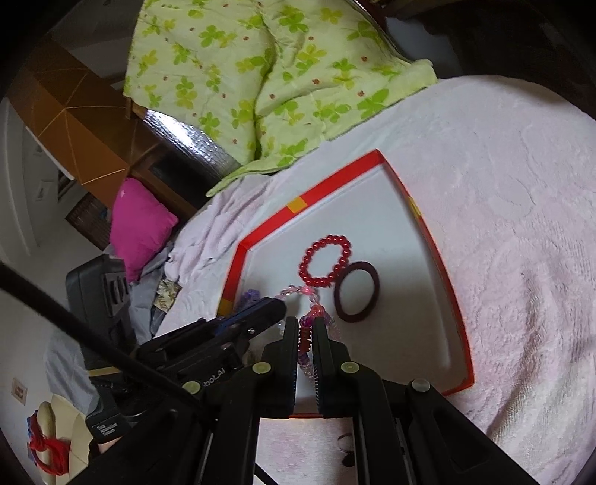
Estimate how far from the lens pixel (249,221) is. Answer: Approximately 21.1 in.
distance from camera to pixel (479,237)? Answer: That's 5.6 in.
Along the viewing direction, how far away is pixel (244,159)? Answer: The camera is 30.7 in from pixel (244,159).
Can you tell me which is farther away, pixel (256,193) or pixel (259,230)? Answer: Pixel (256,193) is the farther one.
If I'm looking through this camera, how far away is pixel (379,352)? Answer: It's about 5.8 in away.
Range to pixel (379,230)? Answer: Maybe 8.3 in.
